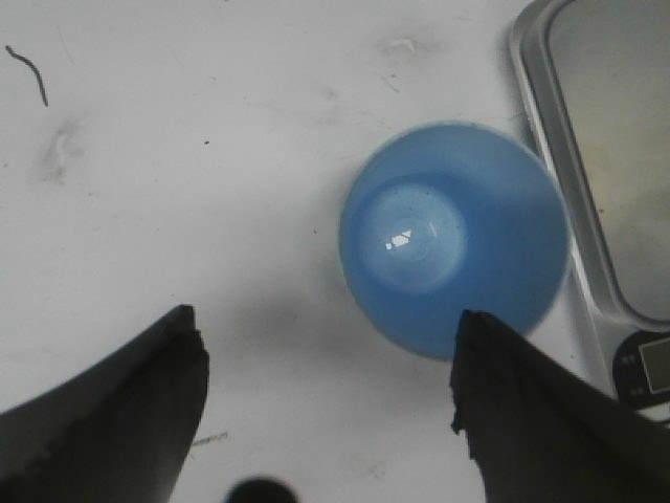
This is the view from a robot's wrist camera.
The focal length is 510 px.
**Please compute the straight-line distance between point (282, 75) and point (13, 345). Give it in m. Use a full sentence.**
The Euclidean distance from point (282, 75) to point (13, 345) measures 0.178m.

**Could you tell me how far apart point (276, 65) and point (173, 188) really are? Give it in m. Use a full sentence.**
In the real scene, point (276, 65) and point (173, 188) are separated by 0.077m, point to point.

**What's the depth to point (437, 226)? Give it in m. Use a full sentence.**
The range from the camera to point (437, 226) is 0.247m.

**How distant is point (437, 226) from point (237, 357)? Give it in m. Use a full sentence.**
A straight line from point (237, 357) to point (437, 226) would be 0.113m long.

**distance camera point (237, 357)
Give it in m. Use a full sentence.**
Looking through the camera, point (237, 357) is about 0.242m away.

